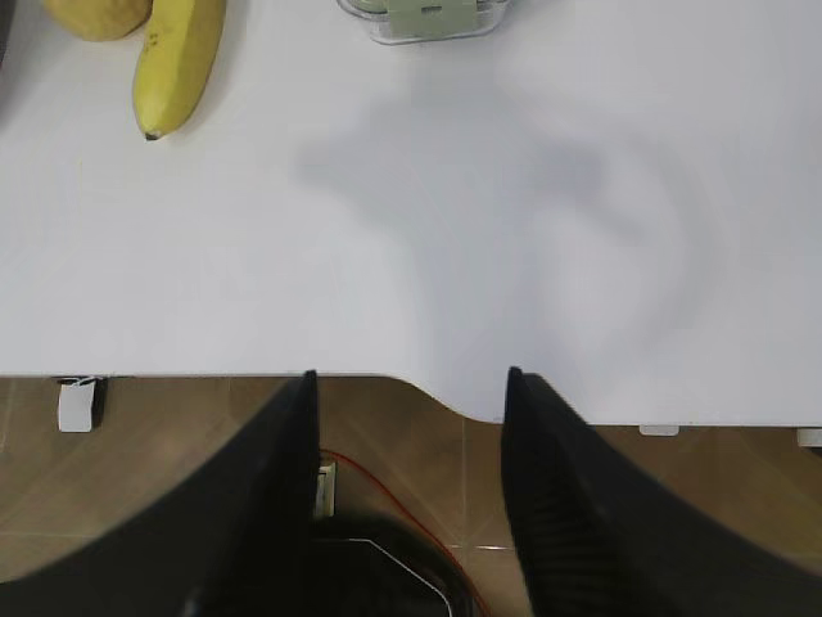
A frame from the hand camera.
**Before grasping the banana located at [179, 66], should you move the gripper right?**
No

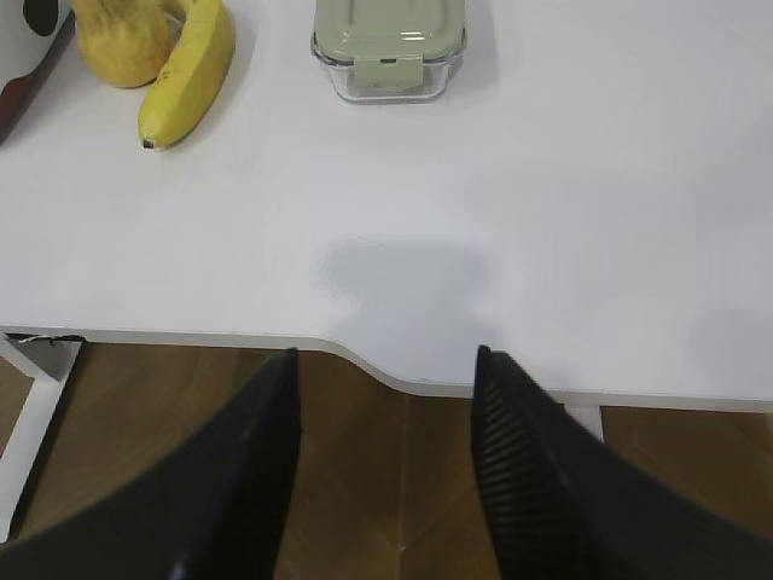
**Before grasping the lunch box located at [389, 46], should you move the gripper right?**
Yes

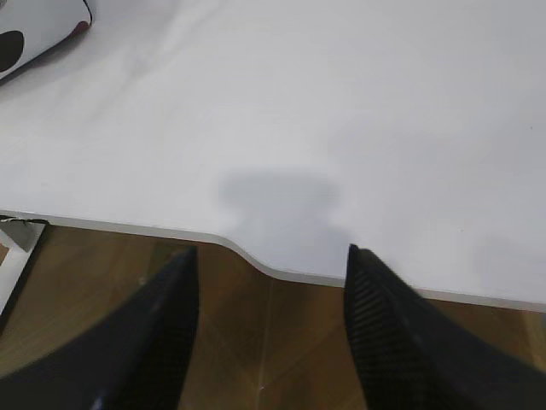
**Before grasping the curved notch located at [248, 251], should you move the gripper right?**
No

